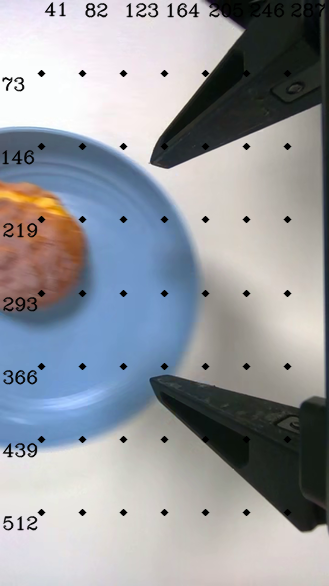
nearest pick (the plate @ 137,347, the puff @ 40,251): The puff
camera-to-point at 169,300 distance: 22.5 centimeters
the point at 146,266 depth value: 22.3 centimeters
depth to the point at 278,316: 26.4 centimeters
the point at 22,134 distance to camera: 17.9 centimeters
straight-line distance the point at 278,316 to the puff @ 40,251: 20.4 centimeters
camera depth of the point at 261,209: 24.9 centimeters
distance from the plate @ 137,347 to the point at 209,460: 13.0 centimeters
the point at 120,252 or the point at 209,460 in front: The point at 120,252
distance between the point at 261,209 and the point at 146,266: 11.1 centimeters
